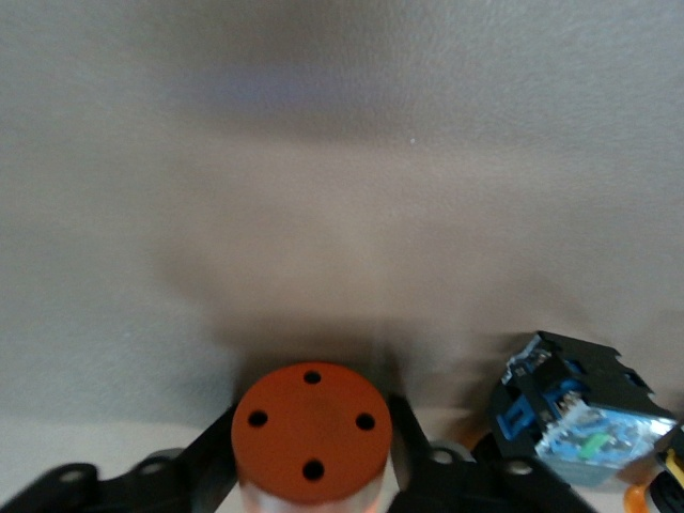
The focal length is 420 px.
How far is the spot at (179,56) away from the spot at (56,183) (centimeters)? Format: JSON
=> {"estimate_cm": 4}
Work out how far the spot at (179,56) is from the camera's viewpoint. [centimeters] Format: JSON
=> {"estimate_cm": 8}
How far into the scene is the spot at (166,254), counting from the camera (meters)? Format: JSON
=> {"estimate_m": 0.11}
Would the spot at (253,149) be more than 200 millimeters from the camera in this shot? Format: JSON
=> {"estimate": false}
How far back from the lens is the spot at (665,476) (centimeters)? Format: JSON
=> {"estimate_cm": 18}
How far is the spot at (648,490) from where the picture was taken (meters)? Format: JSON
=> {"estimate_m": 0.19}
